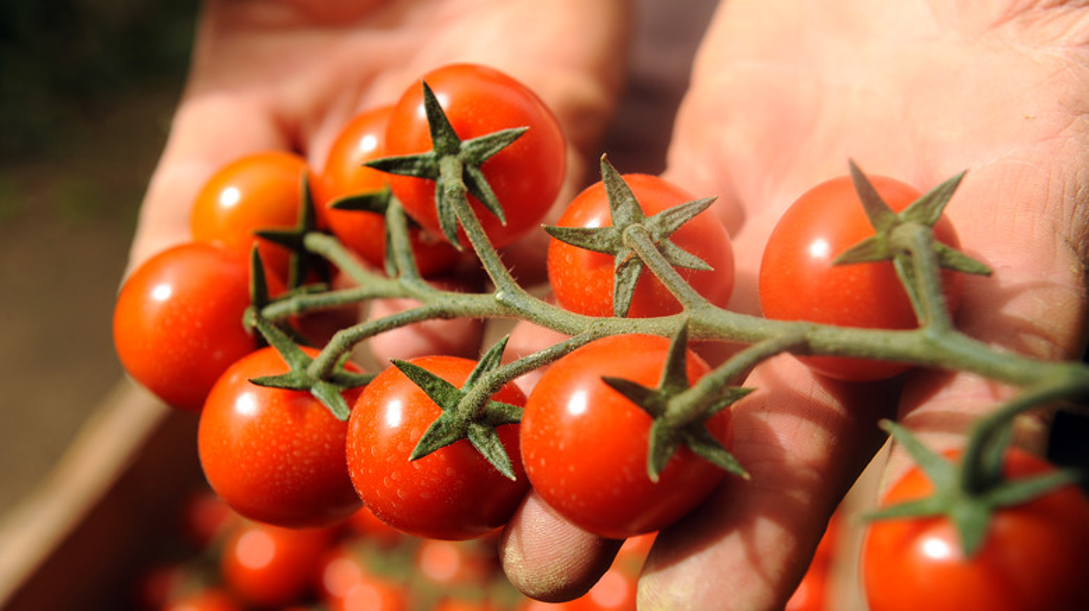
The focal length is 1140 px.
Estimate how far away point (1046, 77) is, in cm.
21.8
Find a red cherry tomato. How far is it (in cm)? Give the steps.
Position in the image: (610, 441)
Edge pixels: (573, 352), (648, 532)
Span in pixels = sqrt((648 - 573)**2 + (532 - 352)**2) = 195 px
Actual span ~ 2.8 cm
Depth = focal length * actual span / span in pixels = 1140 * 2.8 / 195 = 16.4 cm
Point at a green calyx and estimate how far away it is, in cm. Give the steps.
Position in the image: (968, 486)
Edge pixels: (870, 514), (1077, 480)
Span in pixels = sqrt((1077 - 870)**2 + (514 - 480)**2) = 210 px
Actual span ~ 2.6 cm
Depth = focal length * actual span / span in pixels = 1140 * 2.6 / 210 = 14.1 cm
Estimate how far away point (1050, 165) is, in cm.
20.2
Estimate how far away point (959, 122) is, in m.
0.221
